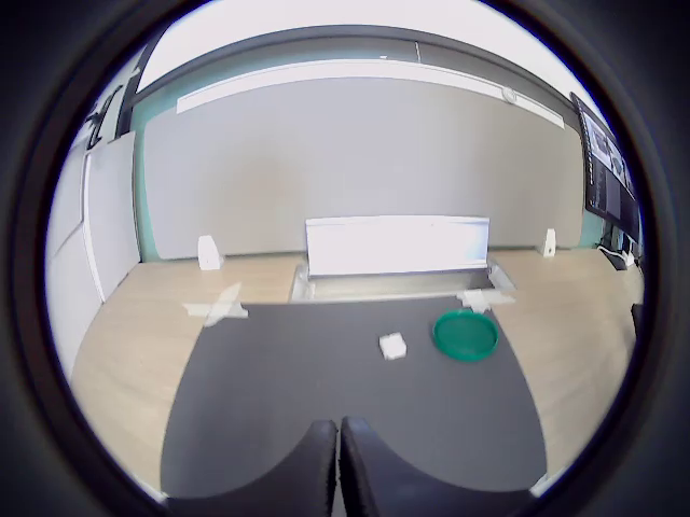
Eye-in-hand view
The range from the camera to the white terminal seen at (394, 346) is 0.323 m.
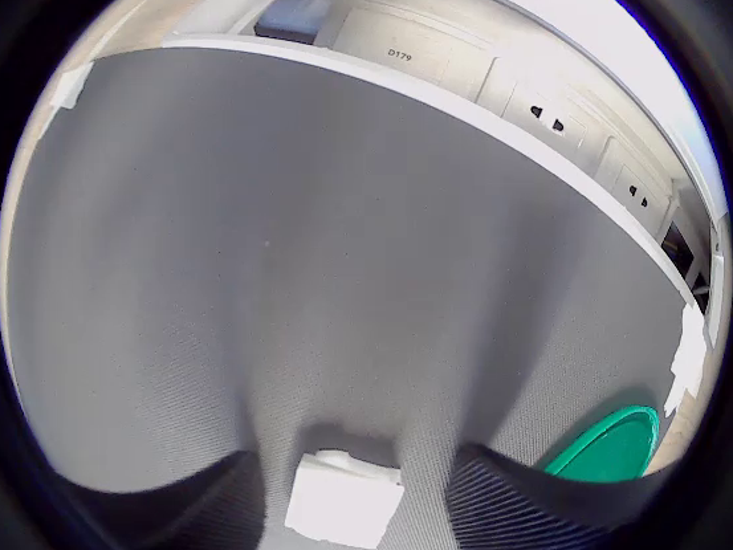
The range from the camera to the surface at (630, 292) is 0.081 m.
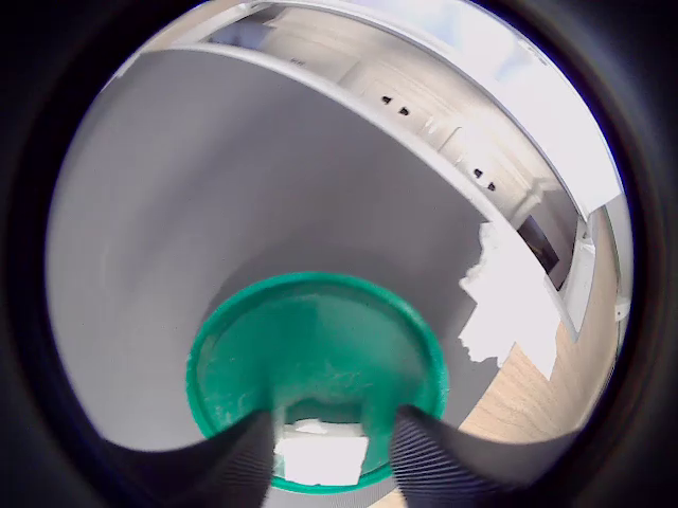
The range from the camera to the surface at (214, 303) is 0.082 m.
